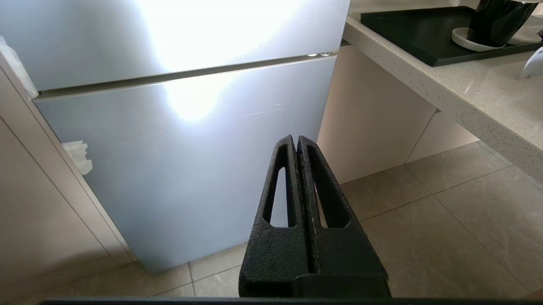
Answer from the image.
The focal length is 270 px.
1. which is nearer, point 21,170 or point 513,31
point 513,31
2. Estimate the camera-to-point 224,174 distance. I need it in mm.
779 millimetres
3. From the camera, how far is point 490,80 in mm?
489 millimetres
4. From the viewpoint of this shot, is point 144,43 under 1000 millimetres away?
yes
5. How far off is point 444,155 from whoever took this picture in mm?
1511 millimetres
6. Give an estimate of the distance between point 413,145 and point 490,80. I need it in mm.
797 millimetres
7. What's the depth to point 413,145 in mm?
1239 millimetres
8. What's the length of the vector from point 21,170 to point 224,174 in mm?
466 millimetres
